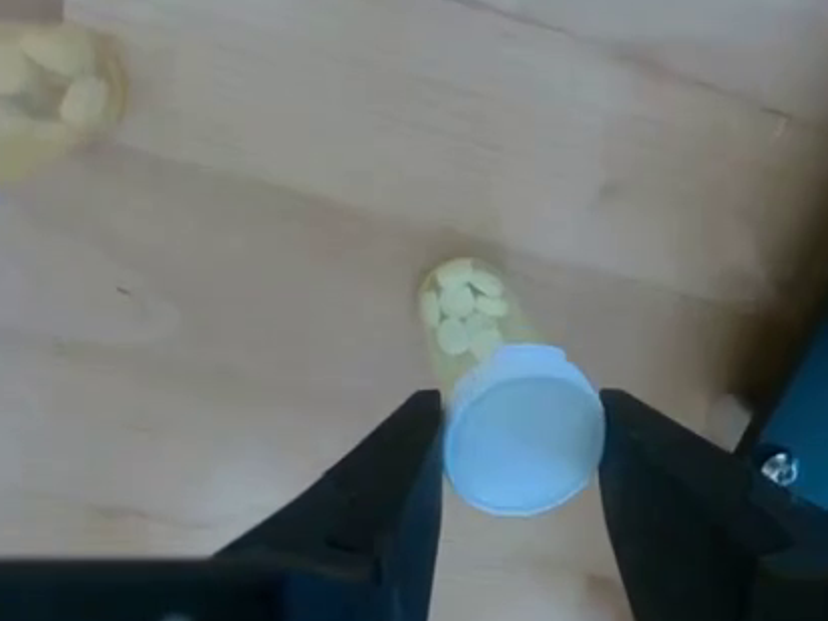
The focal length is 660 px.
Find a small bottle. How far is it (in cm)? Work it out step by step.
Pixel: (521, 398)
Endpoints: (445, 395), (582, 372)
Span in the image = sqrt((582 - 445)^2 + (395 - 372)^2) = 139 px
Physical span ≈ 2.1 cm
Depth = focal length * physical span / span in the image = 660 * 2.1 / 139 = 10.0 cm
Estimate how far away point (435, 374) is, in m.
0.164
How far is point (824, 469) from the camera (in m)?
0.159
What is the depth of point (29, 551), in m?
0.173
